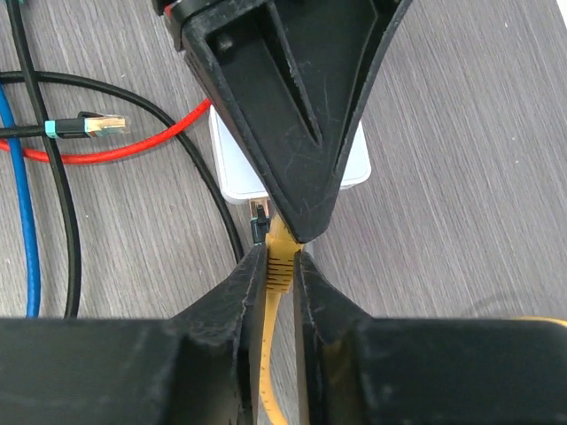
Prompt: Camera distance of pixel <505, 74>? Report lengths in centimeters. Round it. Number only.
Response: 34

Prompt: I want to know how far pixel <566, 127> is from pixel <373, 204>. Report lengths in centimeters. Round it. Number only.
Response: 21

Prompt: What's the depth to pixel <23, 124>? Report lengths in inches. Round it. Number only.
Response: 9

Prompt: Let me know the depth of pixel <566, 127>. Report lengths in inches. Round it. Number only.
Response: 14

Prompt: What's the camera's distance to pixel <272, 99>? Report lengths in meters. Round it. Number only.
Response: 0.12

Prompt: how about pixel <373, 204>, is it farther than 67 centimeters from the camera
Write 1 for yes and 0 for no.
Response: 0

